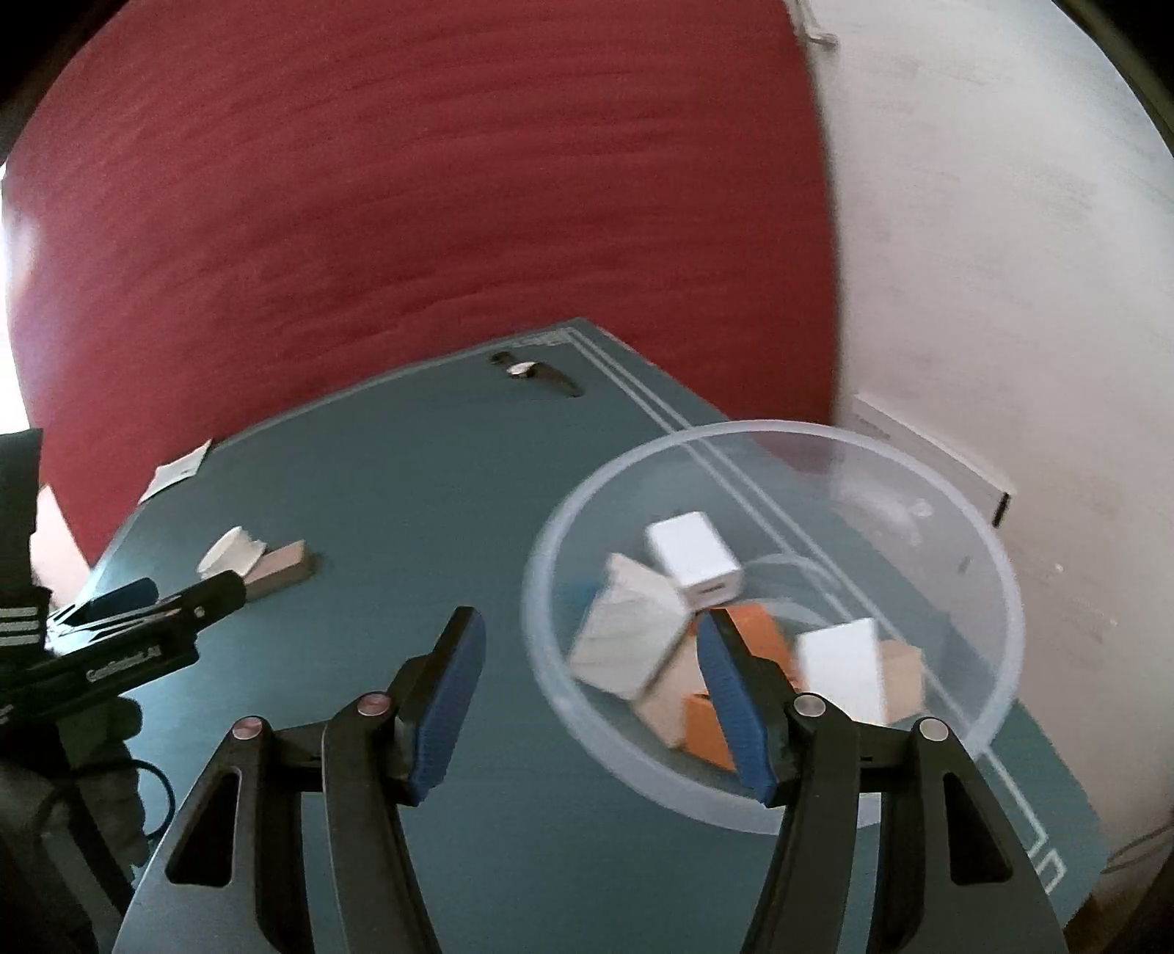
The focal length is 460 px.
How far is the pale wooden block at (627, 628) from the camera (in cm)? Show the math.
Real size ≈ 3.4 cm
Endpoints: (588, 612), (673, 647)
Apparent size = sqrt((673 - 588)^2 + (647 - 612)^2) = 92 px
Depth = focal length * real size / apparent size = 460 * 3.4 / 92 = 17.0 cm
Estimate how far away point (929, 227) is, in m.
0.459
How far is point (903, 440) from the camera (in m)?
0.680
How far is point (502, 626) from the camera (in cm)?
21.2
